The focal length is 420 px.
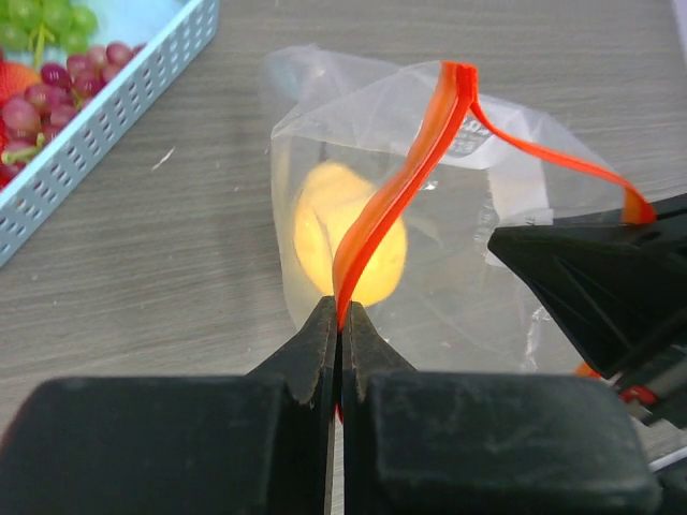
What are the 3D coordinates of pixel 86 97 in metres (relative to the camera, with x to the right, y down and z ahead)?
(-0.178, -0.112, 0.287)

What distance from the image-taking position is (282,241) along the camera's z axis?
355mm

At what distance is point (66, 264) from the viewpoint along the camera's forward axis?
1.007 ft

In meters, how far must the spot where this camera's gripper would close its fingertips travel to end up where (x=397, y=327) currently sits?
0.24

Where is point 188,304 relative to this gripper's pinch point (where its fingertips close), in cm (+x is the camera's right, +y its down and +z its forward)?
(-12.0, 1.8, 18.1)

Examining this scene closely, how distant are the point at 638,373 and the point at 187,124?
0.34 meters

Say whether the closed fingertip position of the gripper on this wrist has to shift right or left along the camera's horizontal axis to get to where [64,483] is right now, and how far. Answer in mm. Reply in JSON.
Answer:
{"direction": "left", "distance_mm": 18}

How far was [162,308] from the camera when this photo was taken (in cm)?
32.4

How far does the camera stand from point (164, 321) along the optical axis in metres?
0.32

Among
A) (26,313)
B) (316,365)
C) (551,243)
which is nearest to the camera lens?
(316,365)

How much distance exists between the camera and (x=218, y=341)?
33.4cm

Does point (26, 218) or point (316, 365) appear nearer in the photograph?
point (316, 365)

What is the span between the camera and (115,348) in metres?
0.31

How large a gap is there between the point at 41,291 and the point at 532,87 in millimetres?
513

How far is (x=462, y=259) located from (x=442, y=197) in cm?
6.3

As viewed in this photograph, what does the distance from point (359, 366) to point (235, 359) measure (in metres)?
0.27

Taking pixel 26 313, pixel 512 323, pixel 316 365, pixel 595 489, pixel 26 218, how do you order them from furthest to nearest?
pixel 512 323
pixel 26 313
pixel 26 218
pixel 316 365
pixel 595 489

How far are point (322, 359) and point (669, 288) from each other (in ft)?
0.42

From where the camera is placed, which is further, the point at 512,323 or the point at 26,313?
the point at 512,323

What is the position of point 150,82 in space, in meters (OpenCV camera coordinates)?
(-0.141, -0.130, 0.306)

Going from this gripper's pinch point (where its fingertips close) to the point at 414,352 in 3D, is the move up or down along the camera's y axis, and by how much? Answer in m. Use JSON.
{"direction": "down", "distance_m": 0.068}

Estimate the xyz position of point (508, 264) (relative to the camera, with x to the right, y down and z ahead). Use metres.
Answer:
(0.081, 0.003, 0.208)

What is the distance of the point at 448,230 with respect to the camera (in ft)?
1.35

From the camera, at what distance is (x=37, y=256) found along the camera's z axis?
30.2cm

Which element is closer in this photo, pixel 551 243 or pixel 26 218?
pixel 551 243

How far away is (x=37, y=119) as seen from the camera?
10.34 inches

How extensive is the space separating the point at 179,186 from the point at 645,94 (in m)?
0.57
